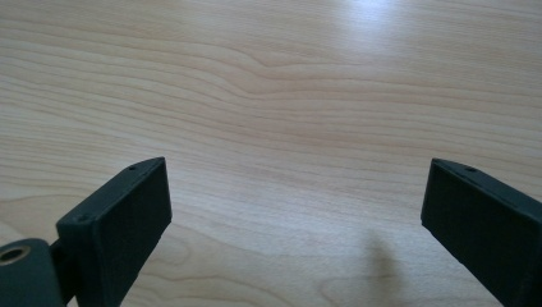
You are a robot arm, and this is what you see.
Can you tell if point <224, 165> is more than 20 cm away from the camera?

No.

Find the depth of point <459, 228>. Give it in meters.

From the viewpoint of this photo, point <459, 228> is 0.079 m away.

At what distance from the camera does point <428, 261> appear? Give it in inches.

From the viewpoint of this photo, point <428, 261> is 4.6 in away.

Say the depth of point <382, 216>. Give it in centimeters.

The distance between the lens and point <382, 216> is 12.8 cm.

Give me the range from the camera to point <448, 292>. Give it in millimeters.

Looking through the camera, point <448, 292> is about 111 mm away.

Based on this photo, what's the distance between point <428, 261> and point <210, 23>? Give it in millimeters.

Measured point to point, point <428, 261> and point <210, 23> are 205 mm apart.

